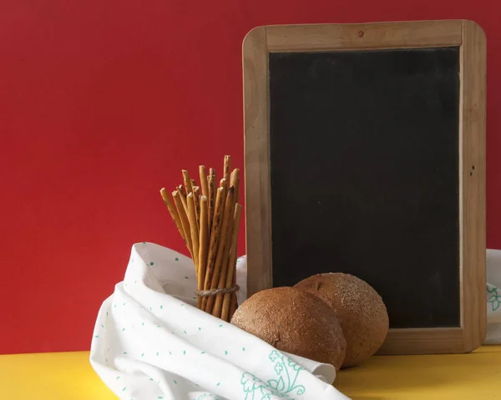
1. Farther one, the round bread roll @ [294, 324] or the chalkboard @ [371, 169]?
chalkboard
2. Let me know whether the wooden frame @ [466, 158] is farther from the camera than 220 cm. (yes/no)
No
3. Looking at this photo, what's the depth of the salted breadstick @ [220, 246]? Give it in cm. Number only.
85.4
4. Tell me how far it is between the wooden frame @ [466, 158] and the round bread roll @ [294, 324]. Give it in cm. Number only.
23.2
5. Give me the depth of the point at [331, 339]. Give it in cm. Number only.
77.4
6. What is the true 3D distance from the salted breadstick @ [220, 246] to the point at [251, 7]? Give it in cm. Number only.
27.6
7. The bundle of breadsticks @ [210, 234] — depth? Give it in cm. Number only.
85.1
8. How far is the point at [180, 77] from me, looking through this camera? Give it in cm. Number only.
100.3
